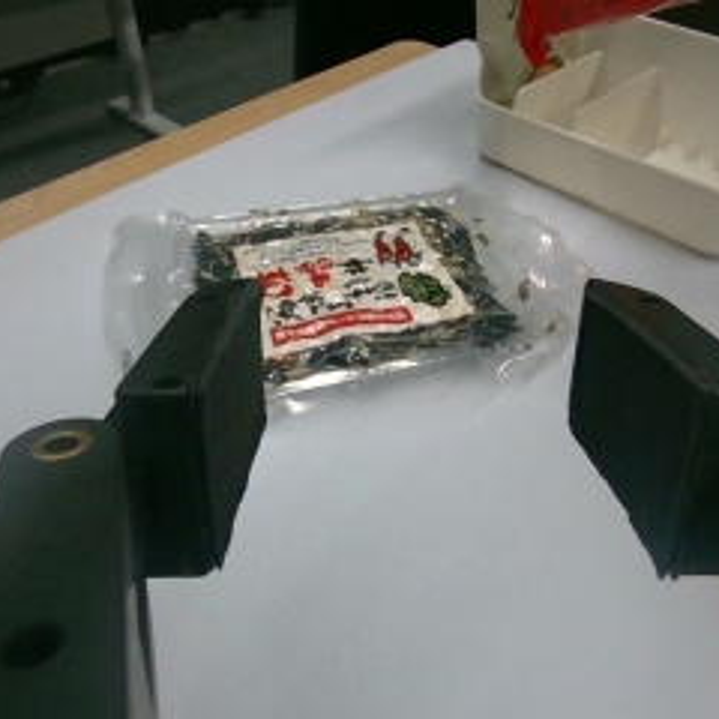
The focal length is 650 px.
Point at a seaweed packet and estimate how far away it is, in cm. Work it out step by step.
Position in the image: (414, 280)
Edges: (109, 321), (586, 277)
Apparent size = √((586 - 109)² + (321 - 277)²) = 479 px
Physical size ≈ 27.6 cm
Depth = focal length · physical size / apparent size = 650 · 27.6 / 479 = 37.5 cm
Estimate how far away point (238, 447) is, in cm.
9.3
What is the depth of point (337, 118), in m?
0.562
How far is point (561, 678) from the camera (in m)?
0.245
